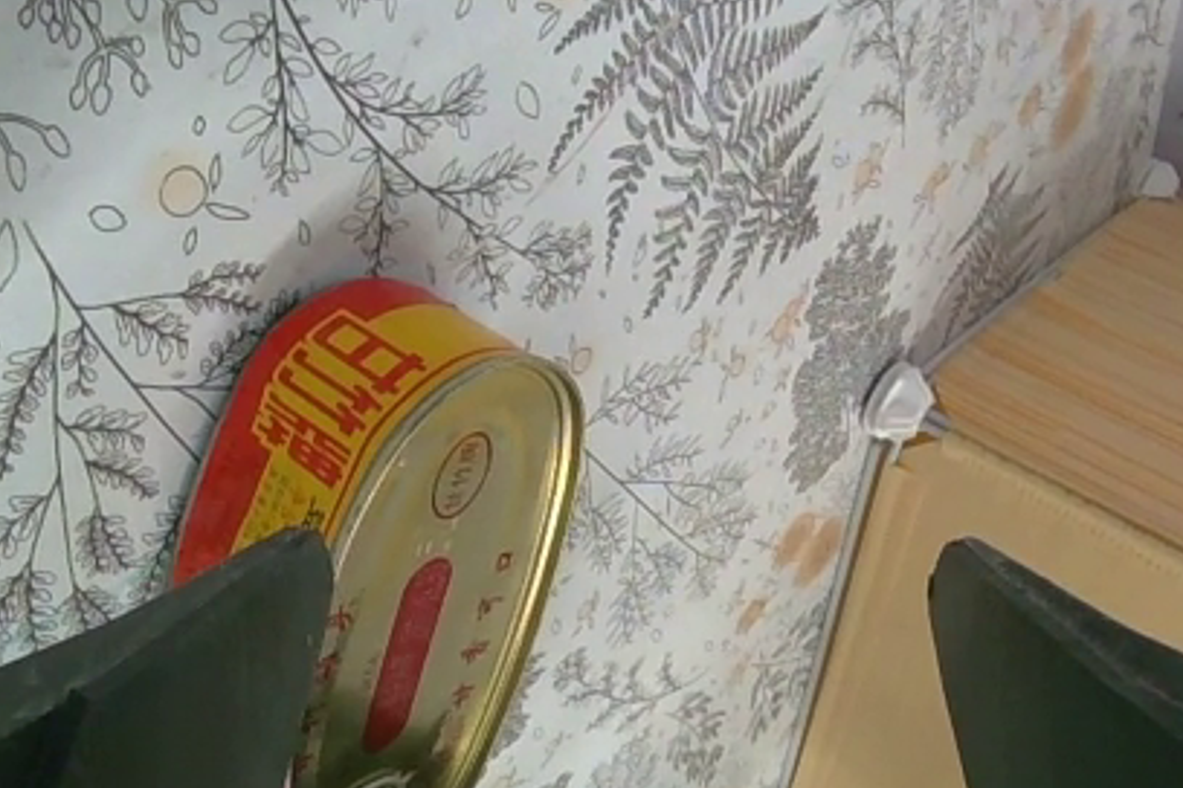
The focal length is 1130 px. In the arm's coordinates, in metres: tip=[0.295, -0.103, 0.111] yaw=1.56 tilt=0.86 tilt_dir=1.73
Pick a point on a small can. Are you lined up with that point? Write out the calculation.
Small can: at (389, 430)
Going straight down, the gripper lands at: (185, 265)
Error right in the image ≈ 0.008 m
Error up in the image ≈ -0.021 m
Image right, in the arm's axes = (cos(yaw), sin(yaw)) = (cos(1.56), sin(1.56)) = (0.011, 1.000)
Image up, in the arm's axes = (-sin(yaw), cos(yaw)) = (-1.000, 0.011)
Move = error right × image right + error up × image up = 0.008 × (0.011, 1.000) + (-0.021) × (-1.000, 0.011) = (0.021, 0.008) m
Target = tip + move = (0.295, -0.103) + (0.021, 0.008) = (0.316, -0.095) m
Distance to move = √(0.021² + 0.008²) = 0.022 m
Lined up (within 0.02 m)? 0.022 ≥ 0.02, so no
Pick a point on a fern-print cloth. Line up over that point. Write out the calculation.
Fern-print cloth: at (711, 42)
Going straight down, the gripper lands at: (185, 265)
Error right in the image ≈ 0.148 m
Error up in the image ≈ -0.009 m (measured parallel to the ground, though from here the point appears above the landing spot)
Image right, in the arm's axes = (cos(yaw), sin(yaw)) = (cos(1.56), sin(1.56)) = (0.011, 1.000)
Image up, in the arm's axes = (-sin(yaw), cos(yaw)) = (-1.000, 0.011)
Move = error right × image right + error up × image up = 0.148 × (0.011, 1.000) + (-0.009) × (-1.000, 0.011) = (0.011, 0.148) m
Target = tip + move = (0.295, -0.103) + (0.011, 0.148) = (0.306, 0.045) m
Distance to move = √(0.011² + 0.148²) = 0.148 m
Lined up already (within 0.02 m)? 0.148 ≥ 0.02, so no
